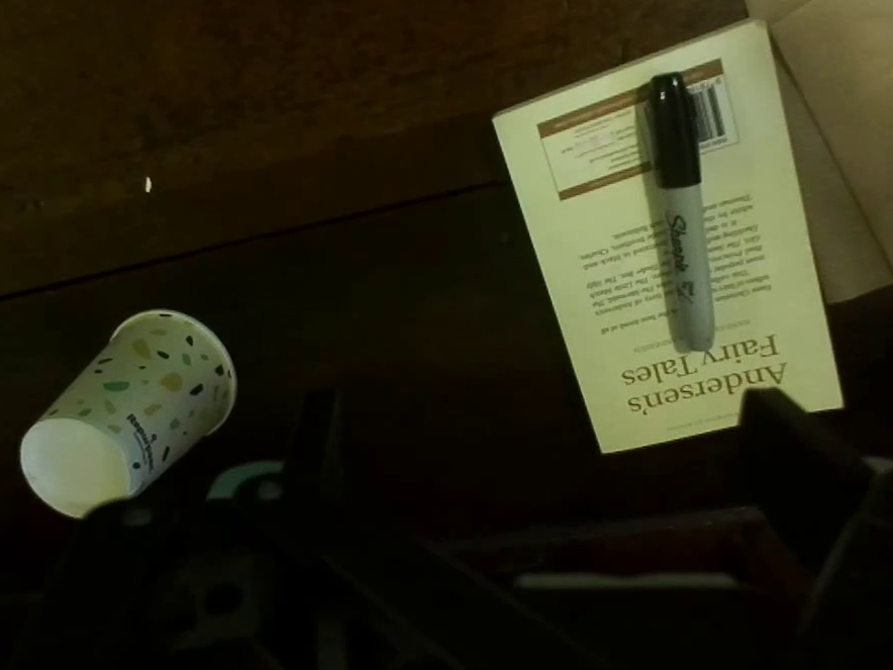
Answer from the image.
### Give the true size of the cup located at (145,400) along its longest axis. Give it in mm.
Approximately 133 mm

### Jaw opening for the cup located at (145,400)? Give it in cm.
Approximately 7.1 cm

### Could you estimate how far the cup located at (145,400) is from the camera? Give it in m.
Approximately 0.401 m

